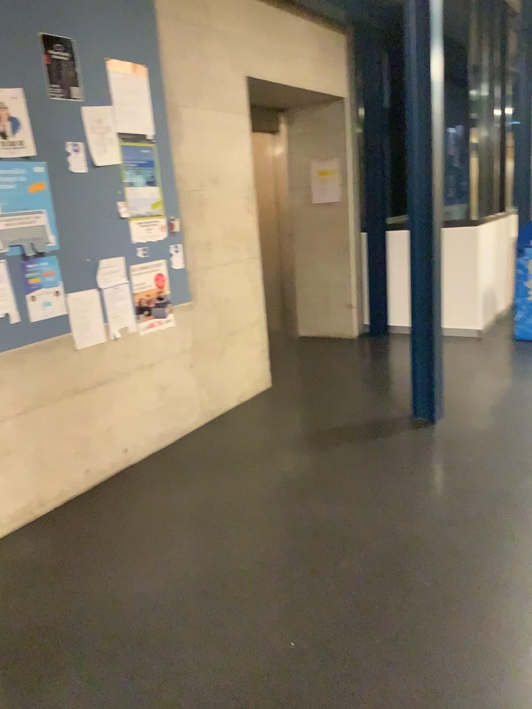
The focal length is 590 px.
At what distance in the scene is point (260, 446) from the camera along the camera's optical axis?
3596 millimetres

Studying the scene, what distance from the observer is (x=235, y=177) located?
4105 mm

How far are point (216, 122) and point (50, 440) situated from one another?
2282 mm

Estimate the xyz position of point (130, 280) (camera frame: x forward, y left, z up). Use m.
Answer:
(3.36, 0.77, 0.38)

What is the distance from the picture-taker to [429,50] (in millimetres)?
3266

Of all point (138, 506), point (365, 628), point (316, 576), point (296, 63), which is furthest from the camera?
point (296, 63)

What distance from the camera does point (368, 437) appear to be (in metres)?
3.61

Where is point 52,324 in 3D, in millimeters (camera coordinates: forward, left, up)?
(2930, 1053, 113)

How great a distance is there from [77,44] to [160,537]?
95.9 inches

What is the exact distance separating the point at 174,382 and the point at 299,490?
1.15m

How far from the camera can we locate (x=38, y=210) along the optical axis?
2.81 meters

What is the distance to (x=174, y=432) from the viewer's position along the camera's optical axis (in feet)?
12.3

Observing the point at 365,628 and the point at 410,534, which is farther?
the point at 410,534

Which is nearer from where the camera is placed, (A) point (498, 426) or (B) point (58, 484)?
(B) point (58, 484)

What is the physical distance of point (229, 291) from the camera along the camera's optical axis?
164 inches

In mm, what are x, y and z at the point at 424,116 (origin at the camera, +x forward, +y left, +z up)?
(3344, -902, 1306)

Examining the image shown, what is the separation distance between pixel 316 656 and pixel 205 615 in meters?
0.44

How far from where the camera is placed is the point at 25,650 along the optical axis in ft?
6.68

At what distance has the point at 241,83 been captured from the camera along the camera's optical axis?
13.3 feet

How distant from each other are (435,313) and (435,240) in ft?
1.40

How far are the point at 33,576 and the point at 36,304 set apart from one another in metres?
1.23

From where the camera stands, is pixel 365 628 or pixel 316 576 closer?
pixel 365 628

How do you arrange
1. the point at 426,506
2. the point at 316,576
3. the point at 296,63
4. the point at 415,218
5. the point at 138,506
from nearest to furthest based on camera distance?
the point at 316,576 < the point at 426,506 < the point at 138,506 < the point at 415,218 < the point at 296,63
